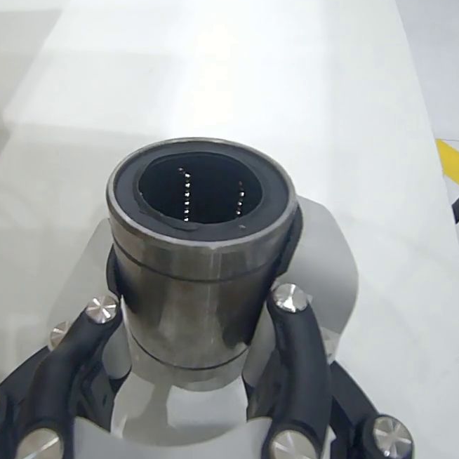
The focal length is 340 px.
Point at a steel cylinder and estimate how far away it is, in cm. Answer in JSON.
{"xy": [196, 231], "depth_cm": 8.0}
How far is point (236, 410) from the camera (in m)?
0.129
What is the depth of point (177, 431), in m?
0.128
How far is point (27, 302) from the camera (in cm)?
16.1
